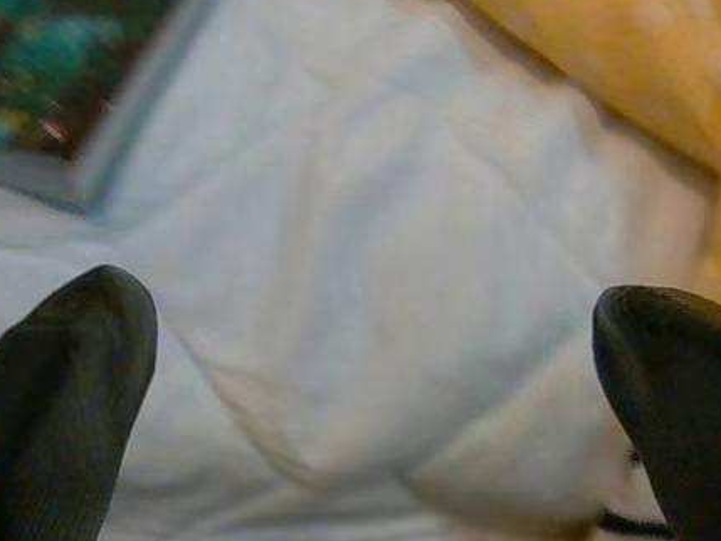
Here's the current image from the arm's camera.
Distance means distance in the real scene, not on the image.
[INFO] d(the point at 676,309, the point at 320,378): 13 cm
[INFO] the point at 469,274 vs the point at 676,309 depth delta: 12 cm
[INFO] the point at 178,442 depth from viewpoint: 20 cm
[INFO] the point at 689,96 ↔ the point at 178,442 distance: 19 cm
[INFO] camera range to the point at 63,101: 20 cm
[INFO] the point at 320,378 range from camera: 20 cm
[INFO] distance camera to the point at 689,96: 21 cm
